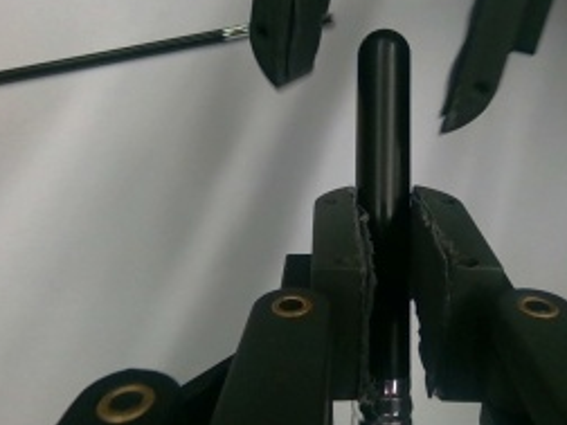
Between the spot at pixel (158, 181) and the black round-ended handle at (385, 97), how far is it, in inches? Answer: I'd say 6.0 in.
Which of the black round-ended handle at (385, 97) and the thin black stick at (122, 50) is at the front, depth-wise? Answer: The black round-ended handle is closest.
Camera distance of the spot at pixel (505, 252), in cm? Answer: Roughly 20.0 cm from the viewpoint.
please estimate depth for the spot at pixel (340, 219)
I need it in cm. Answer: It's roughly 8.5 cm from the lens.
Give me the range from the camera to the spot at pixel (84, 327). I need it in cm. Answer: 19.9 cm.
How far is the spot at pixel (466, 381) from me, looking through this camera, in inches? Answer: I'd estimate 2.8 in.
